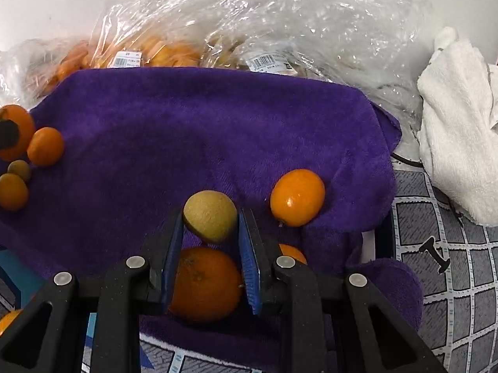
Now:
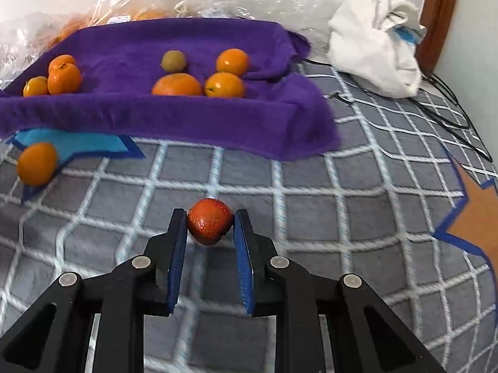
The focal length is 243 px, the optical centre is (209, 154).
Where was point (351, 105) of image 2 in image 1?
[445, 268]
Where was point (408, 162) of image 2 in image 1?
[471, 343]
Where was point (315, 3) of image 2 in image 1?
[400, 46]
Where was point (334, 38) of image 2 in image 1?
[432, 122]
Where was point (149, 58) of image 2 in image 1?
[162, 142]
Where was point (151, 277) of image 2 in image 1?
on the gripper
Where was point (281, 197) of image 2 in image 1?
out of view
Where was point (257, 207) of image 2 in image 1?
out of view
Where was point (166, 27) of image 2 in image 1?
[190, 81]
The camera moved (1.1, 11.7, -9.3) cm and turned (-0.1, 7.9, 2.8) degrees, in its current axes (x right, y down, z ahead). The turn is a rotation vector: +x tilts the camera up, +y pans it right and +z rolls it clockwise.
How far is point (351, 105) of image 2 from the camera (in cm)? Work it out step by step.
Same point in image 1: (445, 268)
Lens distortion: too large to triangulate
Depth by eye ≈ 20.5 cm
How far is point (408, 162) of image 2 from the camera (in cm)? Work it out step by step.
Same point in image 1: (471, 343)
Lens distortion: too large to triangulate
Depth by eye ≈ 15.8 cm
